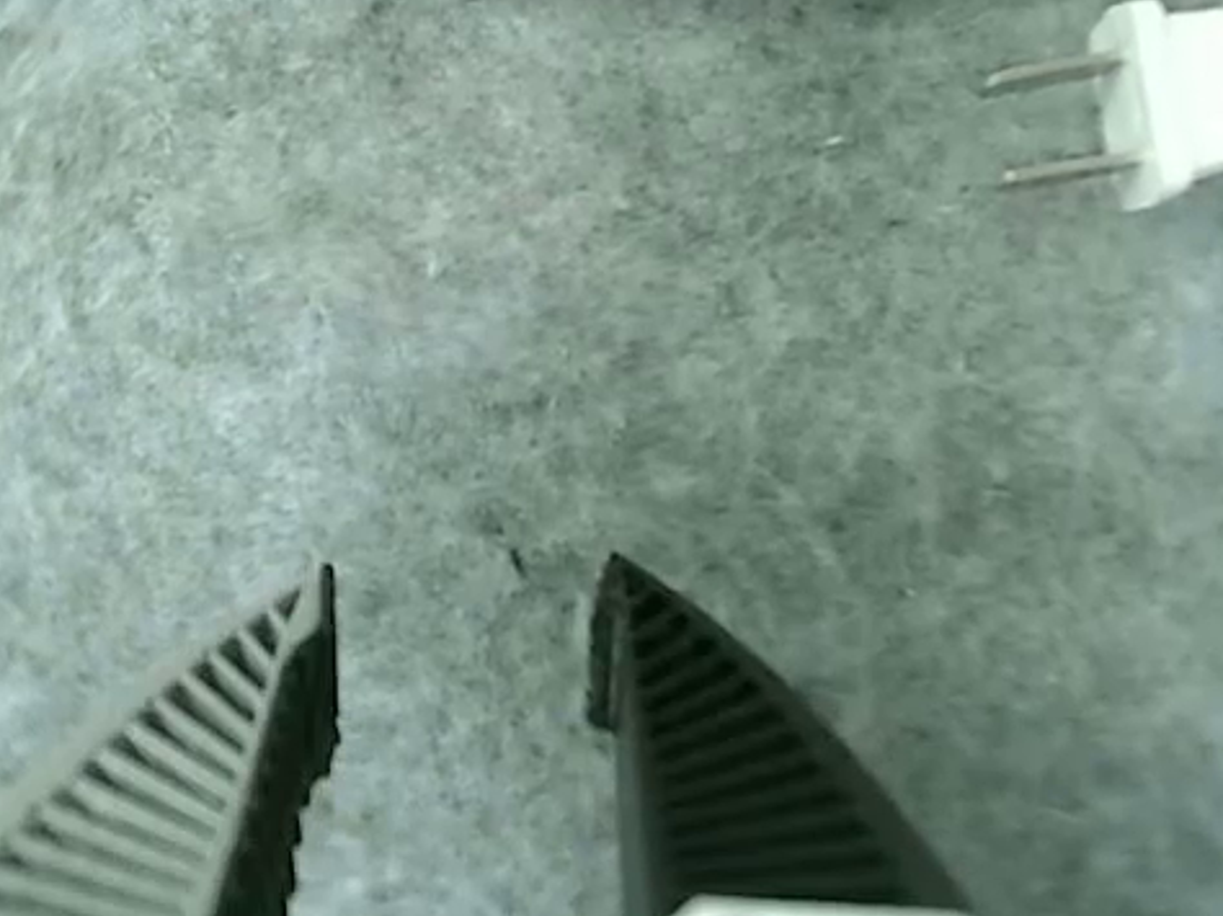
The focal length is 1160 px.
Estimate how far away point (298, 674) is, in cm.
10.8
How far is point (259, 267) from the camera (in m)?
0.165
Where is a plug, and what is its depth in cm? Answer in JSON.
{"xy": [1188, 94], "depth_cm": 13.9}
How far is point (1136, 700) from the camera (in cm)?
14.1
